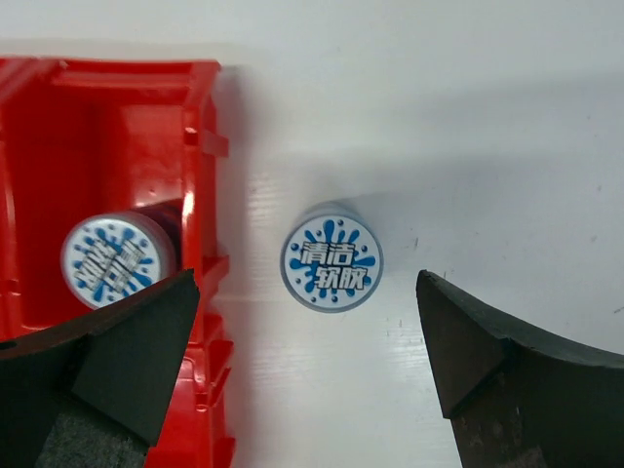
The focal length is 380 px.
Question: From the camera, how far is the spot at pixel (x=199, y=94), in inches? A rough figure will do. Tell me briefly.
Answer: The depth of the spot at pixel (x=199, y=94) is 9 inches.

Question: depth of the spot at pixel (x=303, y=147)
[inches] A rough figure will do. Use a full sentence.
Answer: From where the picture was taken, the spot at pixel (x=303, y=147) is about 11 inches away.

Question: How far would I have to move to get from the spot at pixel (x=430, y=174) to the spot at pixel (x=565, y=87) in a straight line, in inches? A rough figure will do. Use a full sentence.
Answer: The direct distance between the spot at pixel (x=430, y=174) and the spot at pixel (x=565, y=87) works out to 5 inches.

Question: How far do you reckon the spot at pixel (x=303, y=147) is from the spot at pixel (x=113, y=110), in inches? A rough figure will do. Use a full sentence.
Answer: Going straight from the spot at pixel (x=303, y=147) to the spot at pixel (x=113, y=110) covers 6 inches.

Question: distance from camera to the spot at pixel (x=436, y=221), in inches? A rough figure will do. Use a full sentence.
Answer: Measured from the camera, the spot at pixel (x=436, y=221) is 12 inches away.

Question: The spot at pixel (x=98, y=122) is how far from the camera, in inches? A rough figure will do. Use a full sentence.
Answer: The z-distance from the camera to the spot at pixel (x=98, y=122) is 11 inches.

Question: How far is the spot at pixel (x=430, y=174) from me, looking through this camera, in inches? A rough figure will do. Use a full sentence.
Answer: The distance from the camera to the spot at pixel (x=430, y=174) is 12 inches.

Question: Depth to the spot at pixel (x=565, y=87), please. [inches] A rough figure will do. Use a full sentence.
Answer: In this image, the depth of the spot at pixel (x=565, y=87) is roughly 11 inches.

